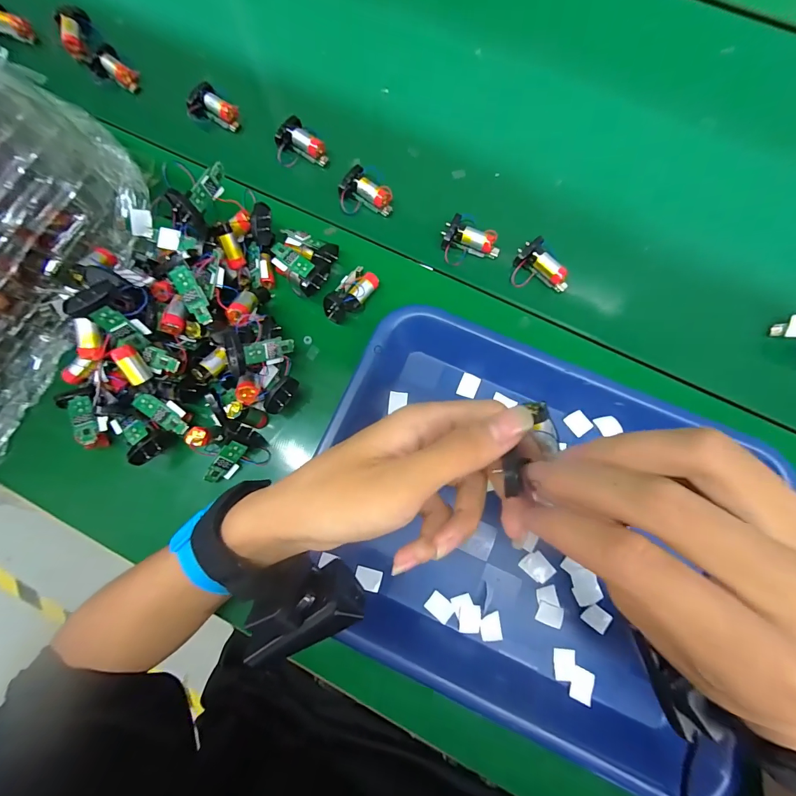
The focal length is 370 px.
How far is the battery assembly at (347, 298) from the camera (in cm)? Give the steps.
Edge pixels: (372, 272), (327, 318)
True size ≈ 5.7 cm
Apparent size = √((372 − 327)² + (318 − 272)²) = 64 px
Depth = focal length × true size / apparent size = 370 × 5.7 / 64 = 33.0 cm
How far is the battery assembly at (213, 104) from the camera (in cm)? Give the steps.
Edge pixels: (190, 92), (238, 132)
True size ≈ 6.3 cm
Apparent size = √((238 − 190)² + (132 − 92)²) = 62 px
Depth = focal length × true size / apparent size = 370 × 6.3 / 62 = 37.6 cm
